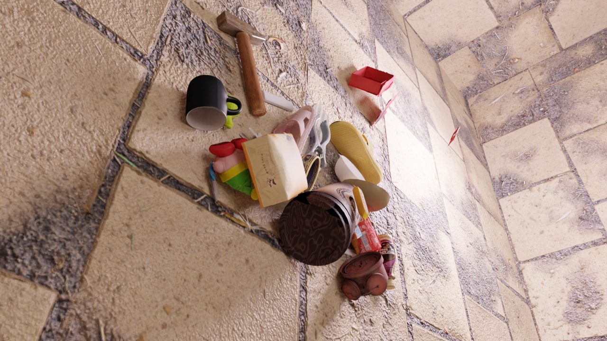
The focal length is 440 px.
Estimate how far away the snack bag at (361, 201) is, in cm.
106.1
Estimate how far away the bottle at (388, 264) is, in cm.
132.1
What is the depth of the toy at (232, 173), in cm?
93.2
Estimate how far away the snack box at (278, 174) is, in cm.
97.8
